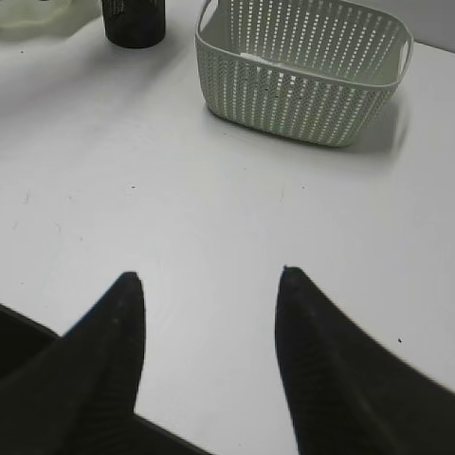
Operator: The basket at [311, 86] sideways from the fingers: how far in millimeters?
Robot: 96 millimetres right, more or less.
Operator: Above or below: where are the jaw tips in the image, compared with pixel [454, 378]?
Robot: The jaw tips appear above pixel [454, 378] in the image.
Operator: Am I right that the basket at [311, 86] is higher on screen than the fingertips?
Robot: Yes.
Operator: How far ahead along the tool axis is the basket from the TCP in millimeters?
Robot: 333 millimetres forward.
